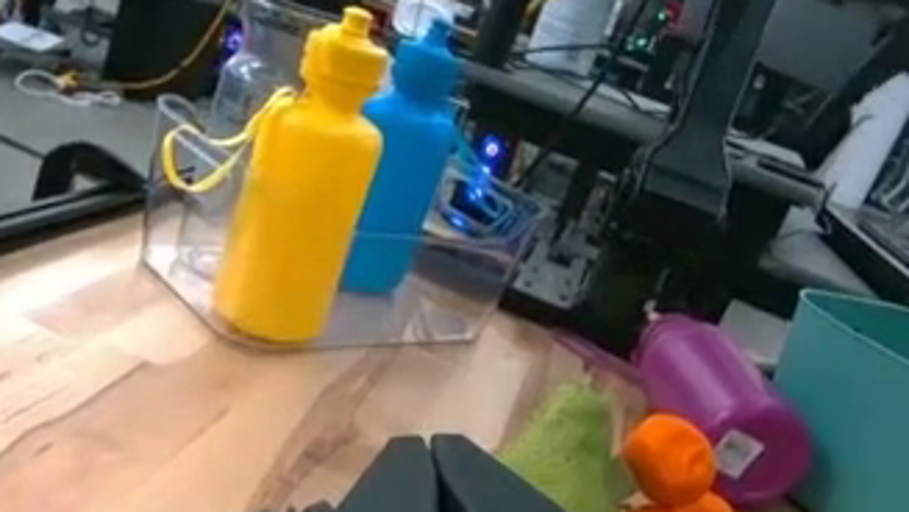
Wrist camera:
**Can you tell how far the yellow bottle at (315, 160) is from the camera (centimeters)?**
Seen from the camera, the yellow bottle at (315, 160) lies at a depth of 48.2 centimeters.

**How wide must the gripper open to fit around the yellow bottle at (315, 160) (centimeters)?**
In reality, the yellow bottle at (315, 160) is 6.7 centimeters wide.

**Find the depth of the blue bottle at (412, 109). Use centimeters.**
The blue bottle at (412, 109) is at a depth of 59.7 centimeters.

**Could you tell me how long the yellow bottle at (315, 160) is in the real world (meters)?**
Lengthwise, the yellow bottle at (315, 160) comes in at around 0.190 meters.

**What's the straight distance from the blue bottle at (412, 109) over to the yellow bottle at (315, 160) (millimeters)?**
The blue bottle at (412, 109) and the yellow bottle at (315, 160) are 140 millimeters apart.

